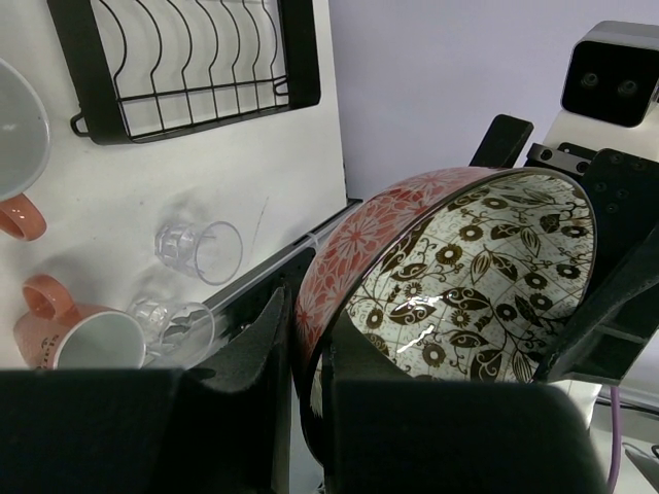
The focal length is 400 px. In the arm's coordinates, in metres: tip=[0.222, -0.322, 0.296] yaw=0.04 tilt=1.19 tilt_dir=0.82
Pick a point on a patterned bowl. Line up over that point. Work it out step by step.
Patterned bowl: at (458, 270)
Where the gripper would land: (26, 245)
Error right in the picture ≈ 0.052 m
Error up in the picture ≈ 0.006 m (as if seen from straight overhead; perspective puts the point's pixel below the landing spot)
Picture right, in the arm's axes = (cos(yaw), sin(yaw)) = (cos(0.04), sin(0.04)) = (0.999, 0.040)
Picture up, in the arm's axes = (-sin(yaw), cos(yaw)) = (-0.040, 0.999)
Move = error right · picture right + error up · picture up = 0.052 · (0.999, 0.040) + 0.006 · (-0.040, 0.999) = (0.052, 0.008) m
Goal = tip + move = (0.222, -0.322) + (0.052, 0.008) = (0.274, -0.314) m
Distance to move = √(0.052² + 0.008²) = 0.053 m
Lined up before the move (within 0.02 m)? 0.053 ≥ 0.02, so no
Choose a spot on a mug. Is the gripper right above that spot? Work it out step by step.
Mug: at (24, 118)
Where the gripper would land: (26, 245)
Error right in the picture ≈ -0.004 m
Error up in the picture ≈ 0.076 m
Picture right, in the arm's axes = (cos(yaw), sin(yaw)) = (cos(0.04), sin(0.04)) = (0.999, 0.040)
Picture up, in the arm's axes = (-sin(yaw), cos(yaw)) = (-0.040, 0.999)
Move = error right · picture right + error up · picture up = -0.004 · (0.999, 0.040) + 0.076 · (-0.040, 0.999) = (-0.007, 0.076) m
Goal = tip + move = (0.222, -0.322) + (-0.007, 0.076) = (0.215, -0.246) m
Distance to move = √((-0.007)² + 0.076²) = 0.076 m
Lined up (within 0.02 m)? 0.076 ≥ 0.02, so no
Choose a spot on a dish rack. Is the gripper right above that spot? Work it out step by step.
Dish rack: at (163, 69)
Where the gripper would land: (26, 245)
Error right in the picture ≈ 0.154 m
Error up in the picture ≈ 0.147 m
Picture right, in the arm's axes = (cos(yaw), sin(yaw)) = (cos(0.04), sin(0.04)) = (0.999, 0.040)
Picture up, in the arm's axes = (-sin(yaw), cos(yaw)) = (-0.040, 0.999)
Move = error right · picture right + error up · picture up = 0.154 · (0.999, 0.040) + 0.147 · (-0.040, 0.999) = (0.148, 0.153) m
Goal = tip + move = (0.222, -0.322) + (0.148, 0.153) = (0.370, -0.169) m
Distance to move = √(0.148² + 0.153²) = 0.213 m
Lined up (within 0.02 m)? 0.213 ≥ 0.02, so no
